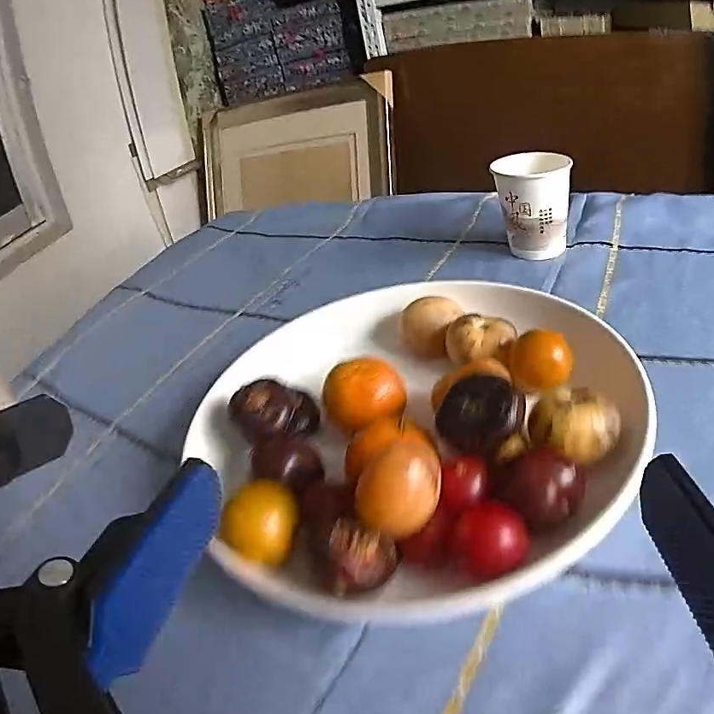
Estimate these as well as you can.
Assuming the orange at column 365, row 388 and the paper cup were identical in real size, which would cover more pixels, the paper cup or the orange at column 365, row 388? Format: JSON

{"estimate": "the orange"}

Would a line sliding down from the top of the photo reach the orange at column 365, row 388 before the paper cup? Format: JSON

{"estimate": "no"}

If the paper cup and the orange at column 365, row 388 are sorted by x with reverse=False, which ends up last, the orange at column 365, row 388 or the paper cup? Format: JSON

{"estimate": "the paper cup"}

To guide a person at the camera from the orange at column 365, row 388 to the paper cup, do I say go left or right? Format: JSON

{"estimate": "right"}

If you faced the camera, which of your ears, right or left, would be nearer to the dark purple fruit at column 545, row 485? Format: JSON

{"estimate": "left"}

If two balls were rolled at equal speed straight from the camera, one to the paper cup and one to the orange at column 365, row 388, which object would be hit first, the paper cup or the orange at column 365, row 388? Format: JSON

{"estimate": "the orange"}

